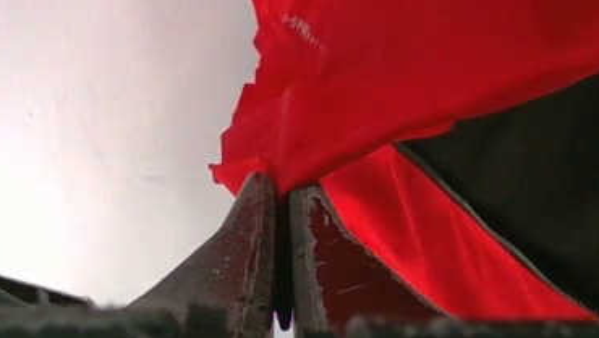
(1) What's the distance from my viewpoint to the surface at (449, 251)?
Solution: 31.0 centimeters
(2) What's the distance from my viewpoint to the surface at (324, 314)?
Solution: 7.7 centimeters
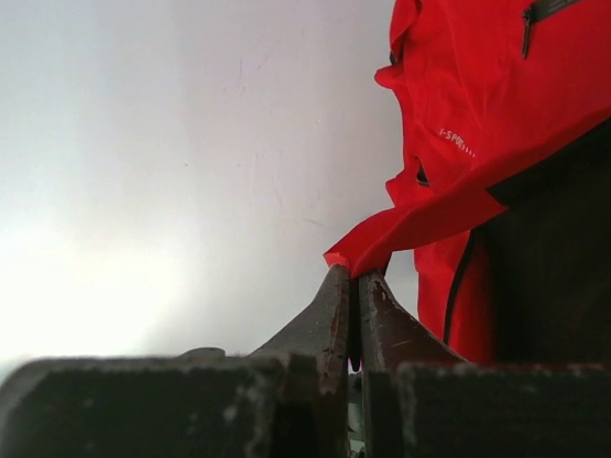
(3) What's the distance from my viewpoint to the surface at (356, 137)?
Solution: 82.0 centimeters
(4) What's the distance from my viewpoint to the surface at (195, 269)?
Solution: 95.6 centimeters
